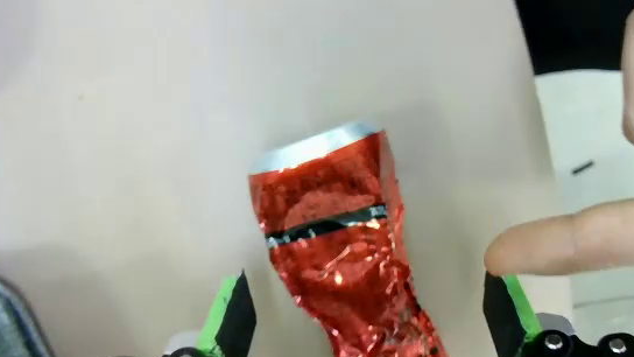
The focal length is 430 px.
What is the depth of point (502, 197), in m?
0.19
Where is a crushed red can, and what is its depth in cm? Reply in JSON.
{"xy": [325, 190], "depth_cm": 13.2}
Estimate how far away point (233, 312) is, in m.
0.12
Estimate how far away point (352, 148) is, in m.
0.13
